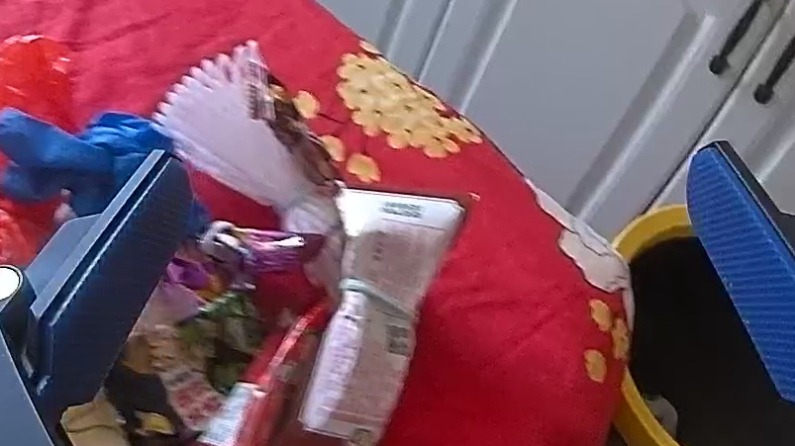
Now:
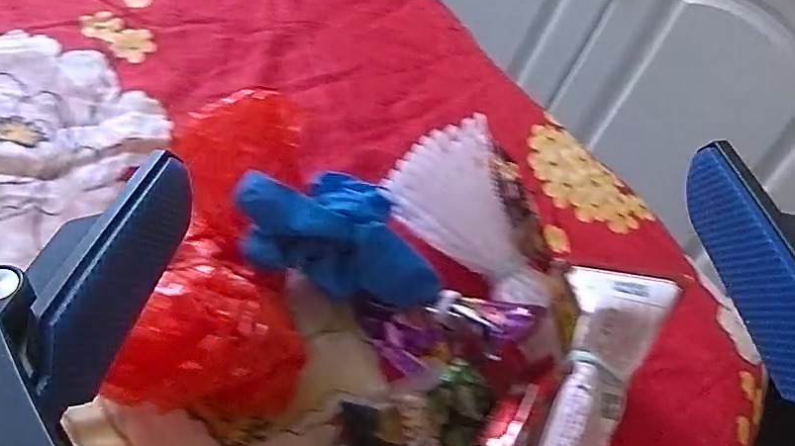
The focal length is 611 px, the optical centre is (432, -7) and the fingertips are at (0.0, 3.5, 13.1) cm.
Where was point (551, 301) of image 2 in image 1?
[330, 227]
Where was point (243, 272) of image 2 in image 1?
[1, 204]
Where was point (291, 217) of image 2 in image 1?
[41, 149]
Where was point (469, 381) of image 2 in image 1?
[239, 313]
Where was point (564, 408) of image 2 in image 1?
[333, 341]
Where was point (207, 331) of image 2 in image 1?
out of view
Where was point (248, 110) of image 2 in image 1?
[18, 55]
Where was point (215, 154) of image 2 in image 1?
out of view
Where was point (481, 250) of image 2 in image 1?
[264, 181]
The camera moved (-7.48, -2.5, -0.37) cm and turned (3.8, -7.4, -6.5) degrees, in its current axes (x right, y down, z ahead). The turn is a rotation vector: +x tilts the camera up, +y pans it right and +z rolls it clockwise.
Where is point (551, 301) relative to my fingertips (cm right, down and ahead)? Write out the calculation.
In image 1: (330, 227)
Lens distortion: too large to triangulate
Depth ≈ 24.4 cm
Right of the camera ≈ 5.3 cm
Down from the camera ≈ 13.8 cm
From the fingertips = (right, down, depth) - fingertips = (5.3, 13.8, 24.4) - (0.0, 3.5, 13.1) = (5.3, 10.3, 11.3) cm
Would the fingertips close on that exact spot? no
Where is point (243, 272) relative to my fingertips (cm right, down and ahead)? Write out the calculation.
In image 1: (1, 204)
Lens distortion: too large to triangulate
Depth ≈ 18.8 cm
Right of the camera ≈ -6.5 cm
Down from the camera ≈ 9.7 cm
From the fingertips = (right, down, depth) - fingertips = (-6.5, 9.7, 18.8) - (0.0, 3.5, 13.1) = (-6.5, 6.2, 5.7) cm
Would the fingertips close on that exact spot? no
